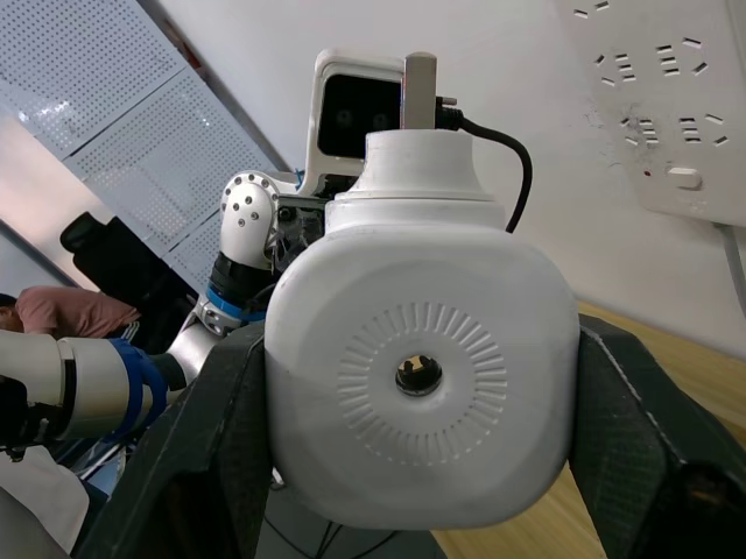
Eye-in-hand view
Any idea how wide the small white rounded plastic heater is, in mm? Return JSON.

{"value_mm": 56}

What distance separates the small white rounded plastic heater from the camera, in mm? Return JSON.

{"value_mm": 80}

